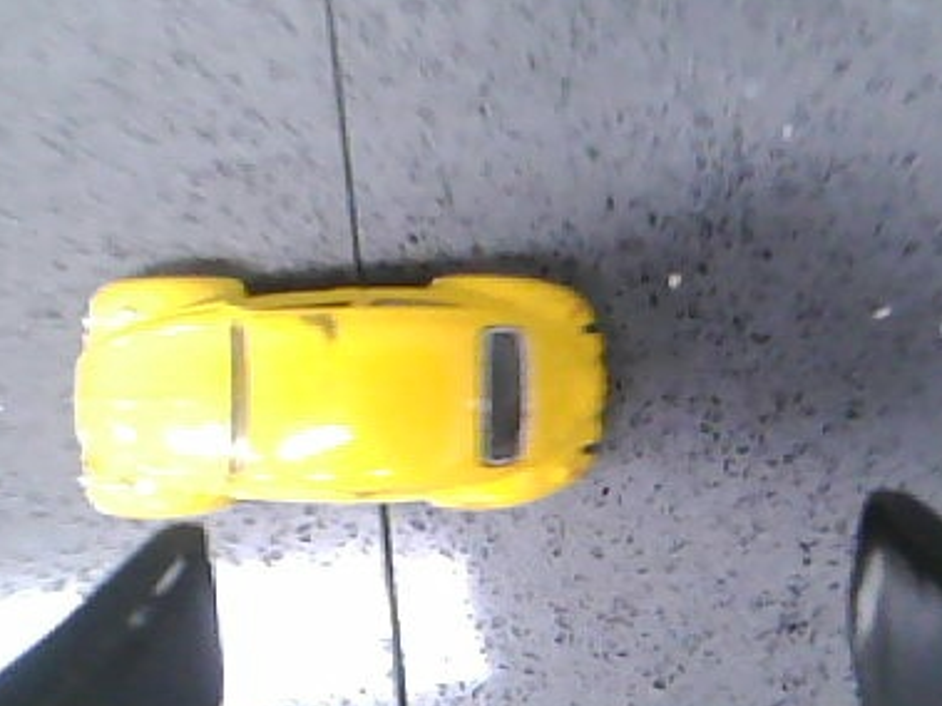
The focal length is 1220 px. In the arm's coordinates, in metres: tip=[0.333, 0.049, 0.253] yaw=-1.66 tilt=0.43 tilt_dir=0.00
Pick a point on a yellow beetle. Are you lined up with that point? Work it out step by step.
Yellow beetle: at (453, 394)
Spot straight below the gripper: (579, 471)
Offset right in the picture ≈ -0.023 m
Offset up in the picture ≈ 0.016 m
Picture right, in the arm's axes = (cos(yaw), sin(yaw)) = (cos(-1.66), sin(-1.66)) = (-0.089, -0.996)
Picture up, in the arm's axes = (-sin(yaw), cos(yaw)) = (0.996, -0.089)
Move = offset right × picture right + offset up × picture up = -0.023 × (-0.089, -0.996) + 0.016 × (0.996, -0.089) = (0.018, 0.021) m
New position = tip + move = (0.333, 0.049) + (0.018, 0.021) = (0.351, 0.070) m
Length of the move = √(0.018² + 0.021²) = 0.028 m
Lined up (within 0.02 m)? 0.028 ≥ 0.02, so no
